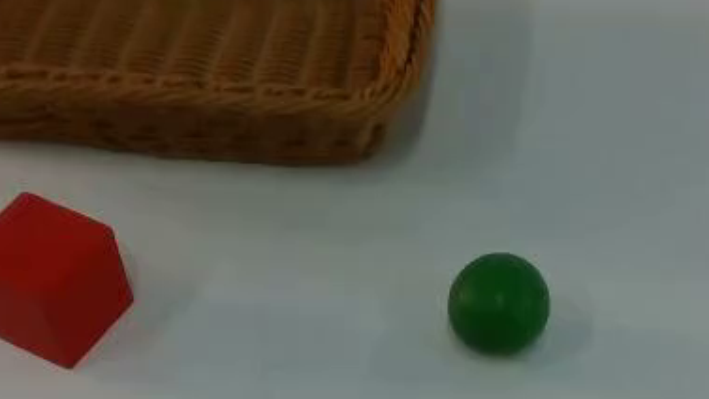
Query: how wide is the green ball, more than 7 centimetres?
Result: no
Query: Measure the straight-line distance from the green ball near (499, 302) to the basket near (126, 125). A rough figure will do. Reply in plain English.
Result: Somewhere around 22 centimetres.
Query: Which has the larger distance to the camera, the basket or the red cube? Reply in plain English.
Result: I think the basket.
